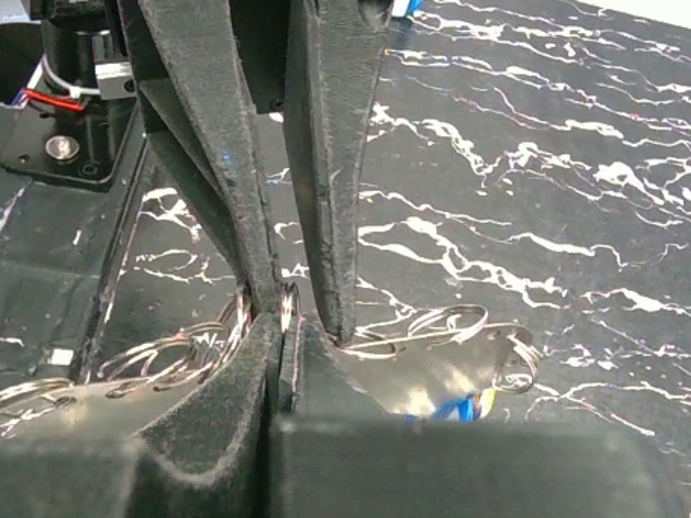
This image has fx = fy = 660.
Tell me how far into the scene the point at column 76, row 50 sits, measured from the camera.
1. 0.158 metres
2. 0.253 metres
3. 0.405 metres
3. 0.405 metres
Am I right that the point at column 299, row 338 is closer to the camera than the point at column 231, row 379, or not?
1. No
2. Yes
1. No
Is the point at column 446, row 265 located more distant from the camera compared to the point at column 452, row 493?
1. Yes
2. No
1. Yes
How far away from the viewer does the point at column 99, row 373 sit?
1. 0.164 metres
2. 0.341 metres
2. 0.341 metres
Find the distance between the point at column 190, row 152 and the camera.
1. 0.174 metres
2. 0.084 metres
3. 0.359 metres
1. 0.174 metres
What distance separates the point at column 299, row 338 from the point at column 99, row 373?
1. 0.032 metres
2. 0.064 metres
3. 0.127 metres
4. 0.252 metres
4. 0.252 metres
